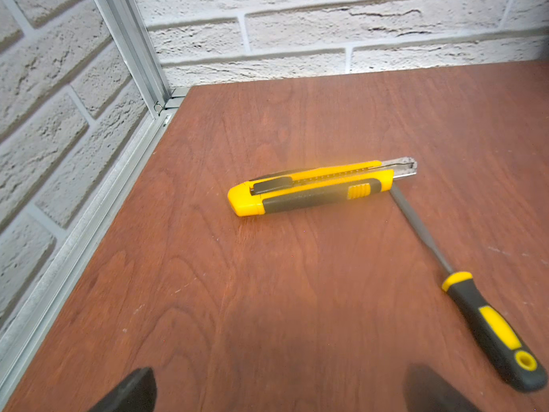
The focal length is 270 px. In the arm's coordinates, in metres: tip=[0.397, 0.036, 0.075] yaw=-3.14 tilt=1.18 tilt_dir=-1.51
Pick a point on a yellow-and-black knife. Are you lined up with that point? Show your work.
Yellow-and-black knife: pixel (297, 188)
Where the gripper would land, going straight down: (298, 405)
Gap right in the image ≈ 0.006 m
Gap up in the image ≈ 0.138 m
Image right, in the arm's axes = (cos(yaw), sin(yaw)) = (cos(-3.14), sin(-3.14)) = (-1.000, -0.002)
Image up, in the arm's axes = (-sin(yaw), cos(yaw)) = (0.002, -1.000)
Move = gap right * image right + gap up * image up = 0.006 * (-1.000, -0.002) + 0.138 * (0.002, -1.000) = (-0.006, -0.138) m
Target = tip + move = (0.397, 0.036) + (-0.006, -0.138) = (0.391, -0.102) m
Length of the move = sqrt((-0.006)^2 + (-0.138)^2) = 0.138 m
Lined up (within 0.02 m)? 0.138 >= 0.02, so no
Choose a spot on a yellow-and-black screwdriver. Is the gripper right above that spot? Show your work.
Yellow-and-black screwdriver: pixel (515, 362)
Where the gripper would land, going straight down: (298, 405)
Gap right in the image ≈ 0.108 m
Gap up in the image ≈ 0.013 m
Image right, in the arm's axes = (cos(yaw), sin(yaw)) = (cos(-3.14), sin(-3.14)) = (-1.000, -0.002)
Image up, in the arm's axes = (-sin(yaw), cos(yaw)) = (0.002, -1.000)
Move = gap right * image right + gap up * image up = 0.108 * (-1.000, -0.002) + 0.013 * (0.002, -1.000) = (-0.108, -0.013) m
Target = tip + move = (0.397, 0.036) + (-0.108, -0.013) = (0.289, 0.023) m
Length of the move = sqrt((-0.108)^2 + (-0.013)^2) = 0.109 m
Lined up (within 0.02 m)? 0.109 >= 0.02, so no
